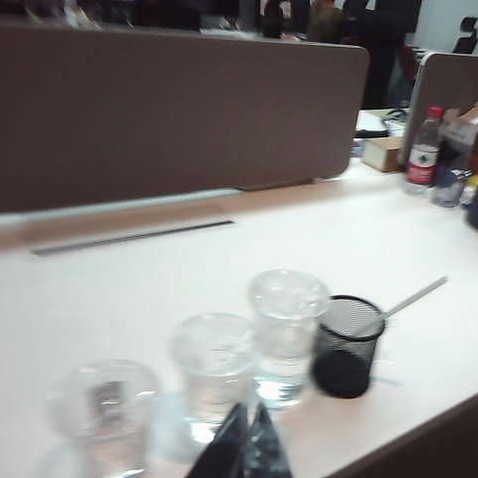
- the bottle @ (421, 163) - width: 6 cm
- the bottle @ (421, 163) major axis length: 23 cm
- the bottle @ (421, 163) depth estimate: 120 cm
